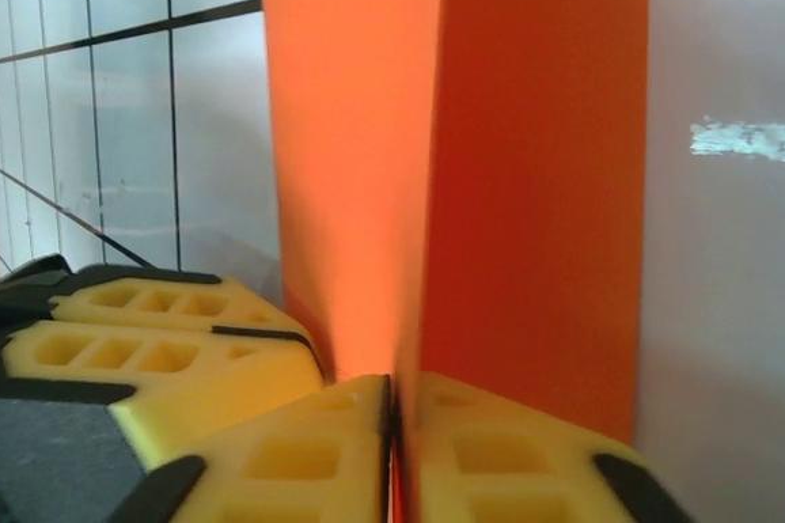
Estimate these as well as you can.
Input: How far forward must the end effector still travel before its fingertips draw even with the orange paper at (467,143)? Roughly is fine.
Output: 0.02 m or so.
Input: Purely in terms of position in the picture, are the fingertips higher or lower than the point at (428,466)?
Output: The fingertips are higher in the picture.
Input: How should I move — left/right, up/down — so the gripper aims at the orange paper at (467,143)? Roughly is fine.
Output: Jog 0.01 m to the right and 0.04 m up.
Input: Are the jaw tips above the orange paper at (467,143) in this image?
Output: No.
